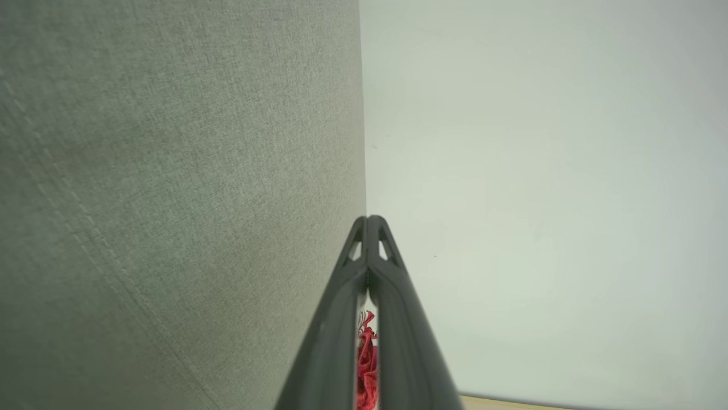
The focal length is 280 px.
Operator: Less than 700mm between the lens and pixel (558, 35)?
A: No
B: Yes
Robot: B: Yes
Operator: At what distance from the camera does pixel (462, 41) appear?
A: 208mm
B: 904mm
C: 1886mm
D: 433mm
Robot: D: 433mm
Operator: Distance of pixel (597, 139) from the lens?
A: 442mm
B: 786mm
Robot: A: 442mm
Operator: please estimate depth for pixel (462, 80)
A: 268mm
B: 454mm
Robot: B: 454mm
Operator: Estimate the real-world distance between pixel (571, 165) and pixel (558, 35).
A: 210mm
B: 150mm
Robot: A: 210mm
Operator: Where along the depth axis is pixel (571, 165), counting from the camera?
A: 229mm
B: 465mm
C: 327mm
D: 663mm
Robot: B: 465mm
